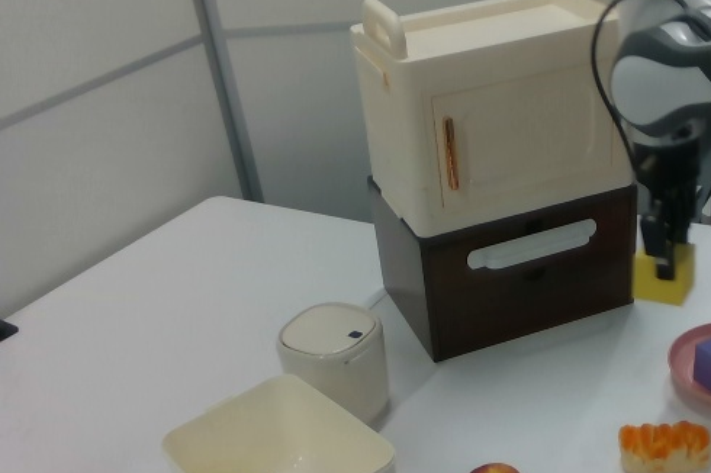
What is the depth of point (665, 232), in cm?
102.3
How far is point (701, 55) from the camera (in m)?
0.78
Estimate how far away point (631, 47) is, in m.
0.84
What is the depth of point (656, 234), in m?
1.03
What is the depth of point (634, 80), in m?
0.83
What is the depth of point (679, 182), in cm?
101.2
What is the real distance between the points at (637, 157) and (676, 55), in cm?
22.7
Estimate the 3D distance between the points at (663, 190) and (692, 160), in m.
0.05
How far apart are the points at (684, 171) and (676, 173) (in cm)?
0.9
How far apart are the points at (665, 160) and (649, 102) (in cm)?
17.4
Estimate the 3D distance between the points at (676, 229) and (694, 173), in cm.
7.0
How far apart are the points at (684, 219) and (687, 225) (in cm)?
1.1
